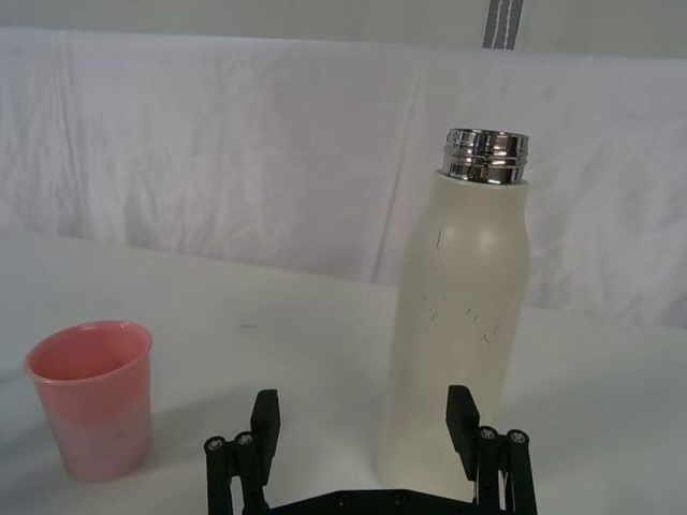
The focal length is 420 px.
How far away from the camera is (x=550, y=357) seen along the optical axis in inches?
17.09

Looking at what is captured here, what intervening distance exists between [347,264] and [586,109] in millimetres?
377

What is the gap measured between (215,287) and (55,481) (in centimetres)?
29.5

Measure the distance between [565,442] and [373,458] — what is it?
15.2 cm

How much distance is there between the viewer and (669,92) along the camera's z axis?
1.619 feet

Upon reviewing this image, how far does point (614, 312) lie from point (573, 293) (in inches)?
2.48

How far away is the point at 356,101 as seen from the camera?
56.6 centimetres

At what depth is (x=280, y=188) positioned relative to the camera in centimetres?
63.4

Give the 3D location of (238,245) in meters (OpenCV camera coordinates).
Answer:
(-0.177, -0.031, 0.684)

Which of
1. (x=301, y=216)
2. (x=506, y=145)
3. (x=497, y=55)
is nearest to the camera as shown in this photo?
(x=506, y=145)

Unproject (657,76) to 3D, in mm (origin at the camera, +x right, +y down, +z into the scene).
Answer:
(362, -220, 491)

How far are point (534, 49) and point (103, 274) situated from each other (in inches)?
29.73

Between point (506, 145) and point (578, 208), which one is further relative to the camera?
point (578, 208)

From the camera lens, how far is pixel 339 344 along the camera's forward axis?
17.12 inches

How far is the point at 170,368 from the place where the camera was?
0.38m

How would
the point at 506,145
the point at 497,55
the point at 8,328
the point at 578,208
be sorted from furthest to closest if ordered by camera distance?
the point at 578,208, the point at 497,55, the point at 8,328, the point at 506,145

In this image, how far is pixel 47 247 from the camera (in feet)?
2.09

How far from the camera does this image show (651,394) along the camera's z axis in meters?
0.39

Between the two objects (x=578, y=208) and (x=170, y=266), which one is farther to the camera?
(x=170, y=266)

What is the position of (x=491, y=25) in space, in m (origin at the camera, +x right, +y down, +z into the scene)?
(0.239, -0.401, 0.702)

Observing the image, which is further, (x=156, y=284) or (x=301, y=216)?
(x=301, y=216)

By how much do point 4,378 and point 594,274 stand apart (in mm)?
676

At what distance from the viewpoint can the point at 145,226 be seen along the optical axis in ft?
2.33
